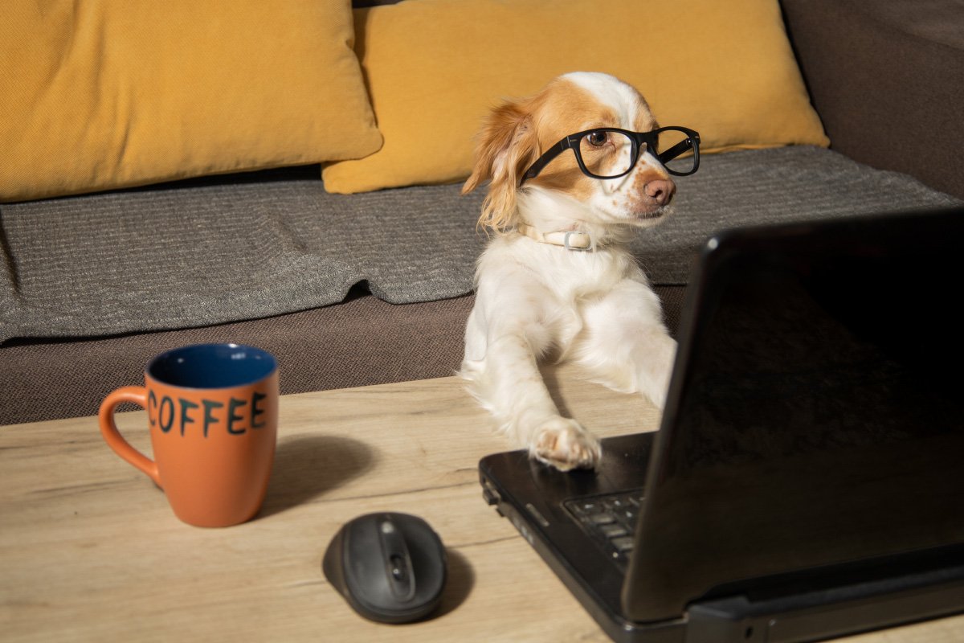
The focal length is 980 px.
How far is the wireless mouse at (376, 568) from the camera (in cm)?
67.9
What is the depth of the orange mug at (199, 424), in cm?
75.7
